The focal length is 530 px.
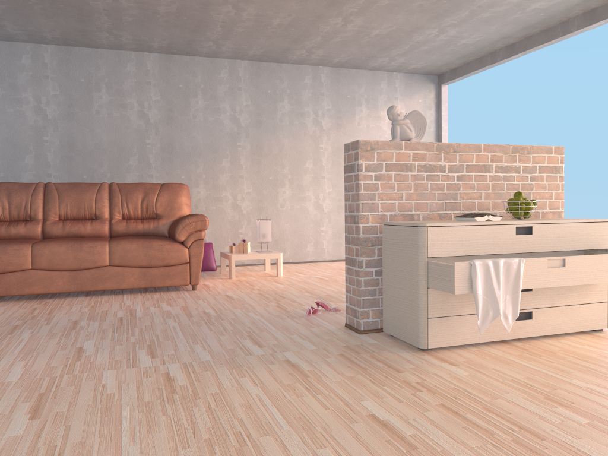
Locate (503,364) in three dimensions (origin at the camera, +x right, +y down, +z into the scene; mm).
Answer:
(868, 594, 2295)

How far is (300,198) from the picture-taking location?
659 centimetres

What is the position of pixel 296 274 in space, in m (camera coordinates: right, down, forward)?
(-0.08, 0.48, 5.54)

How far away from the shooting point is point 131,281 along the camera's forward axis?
430cm

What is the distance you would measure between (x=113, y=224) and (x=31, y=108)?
6.04 ft

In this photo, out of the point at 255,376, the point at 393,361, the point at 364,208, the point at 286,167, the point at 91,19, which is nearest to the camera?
the point at 255,376

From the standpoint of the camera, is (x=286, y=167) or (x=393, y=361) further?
(x=286, y=167)

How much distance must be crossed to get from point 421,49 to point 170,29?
2754 mm

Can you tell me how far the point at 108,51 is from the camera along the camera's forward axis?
5816mm

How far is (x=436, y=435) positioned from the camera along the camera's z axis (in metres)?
1.59

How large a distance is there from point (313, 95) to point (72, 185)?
312 cm

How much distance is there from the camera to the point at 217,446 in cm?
154

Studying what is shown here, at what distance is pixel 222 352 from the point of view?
2.54 meters

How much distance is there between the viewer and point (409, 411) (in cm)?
178

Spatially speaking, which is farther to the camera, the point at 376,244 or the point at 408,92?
the point at 408,92

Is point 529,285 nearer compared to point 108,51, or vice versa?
point 529,285

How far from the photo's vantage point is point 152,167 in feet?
19.7

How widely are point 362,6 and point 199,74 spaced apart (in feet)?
7.49

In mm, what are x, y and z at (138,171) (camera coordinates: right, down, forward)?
(-1876, -641, 5952)

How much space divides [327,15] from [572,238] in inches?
124

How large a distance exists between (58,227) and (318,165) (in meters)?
3.18

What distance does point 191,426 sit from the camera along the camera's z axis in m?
1.68

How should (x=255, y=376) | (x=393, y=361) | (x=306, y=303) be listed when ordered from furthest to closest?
(x=306, y=303)
(x=393, y=361)
(x=255, y=376)
